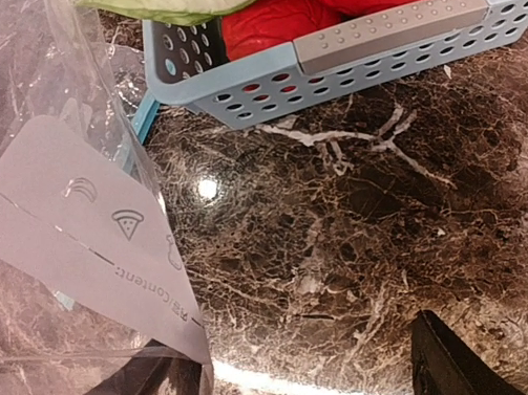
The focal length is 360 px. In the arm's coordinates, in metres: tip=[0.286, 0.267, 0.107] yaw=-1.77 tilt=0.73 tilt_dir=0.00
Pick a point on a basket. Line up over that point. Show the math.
Basket: pixel (363, 52)
Going straight down, the gripper lands at: (340, 289)
Offset right in the image ≈ 0.019 m
Offset up in the image ≈ 0.098 m
Image right, in the arm's axes = (cos(yaw), sin(yaw)) = (cos(-1.77), sin(-1.77)) = (-0.198, -0.980)
Image up, in the arm's axes = (-sin(yaw), cos(yaw)) = (0.980, -0.198)
Move = offset right · image right + offset up · image up = 0.019 · (-0.198, -0.980) + 0.098 · (0.980, -0.198) = (0.092, -0.038) m
Target = tip + move = (0.286, 0.267) + (0.092, -0.038) = (0.378, 0.229) m
Distance to move = √(0.092² + (-0.038)²) = 0.100 m
Lined up to begin with (within 0.02 m)? 0.100 ≥ 0.02, so no
